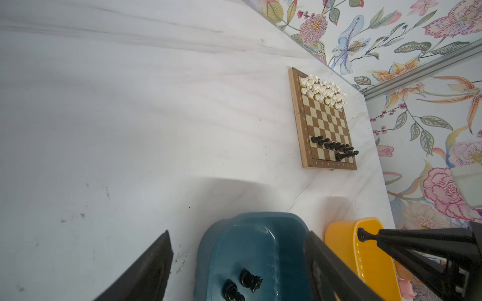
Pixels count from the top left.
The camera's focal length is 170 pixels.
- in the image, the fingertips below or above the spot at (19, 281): Above.
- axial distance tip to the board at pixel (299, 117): 32.2 centimeters.
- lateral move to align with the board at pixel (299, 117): 14.7 centimeters right.
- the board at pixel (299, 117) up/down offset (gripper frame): 3.4 centimeters down.
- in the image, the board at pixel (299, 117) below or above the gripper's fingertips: Above.
